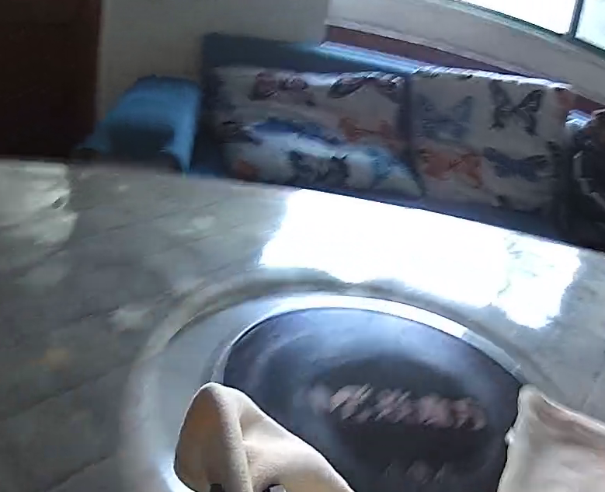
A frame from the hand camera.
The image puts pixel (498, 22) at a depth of 2.53 m.
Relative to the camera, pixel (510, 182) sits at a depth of 1.91 m.
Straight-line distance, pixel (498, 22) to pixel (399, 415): 2.66 m.
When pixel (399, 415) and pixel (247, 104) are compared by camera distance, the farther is pixel (247, 104).
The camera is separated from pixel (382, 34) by 2.18 m.
